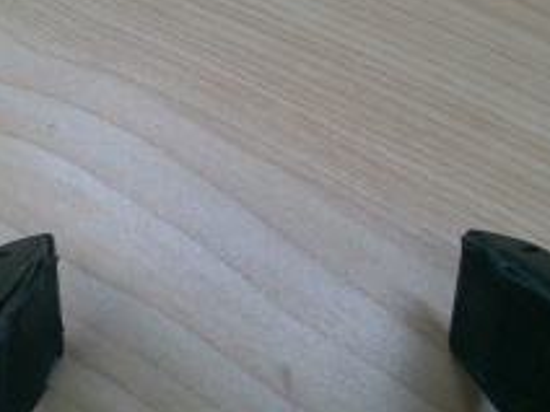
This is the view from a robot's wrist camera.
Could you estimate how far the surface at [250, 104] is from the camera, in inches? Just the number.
5.3

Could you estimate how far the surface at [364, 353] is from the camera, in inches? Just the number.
4.2

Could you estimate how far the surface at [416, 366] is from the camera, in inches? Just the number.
4.2

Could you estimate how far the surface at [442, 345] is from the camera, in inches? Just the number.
4.3

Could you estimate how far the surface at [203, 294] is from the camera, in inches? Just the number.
4.2

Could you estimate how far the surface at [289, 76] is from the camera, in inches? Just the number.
5.5

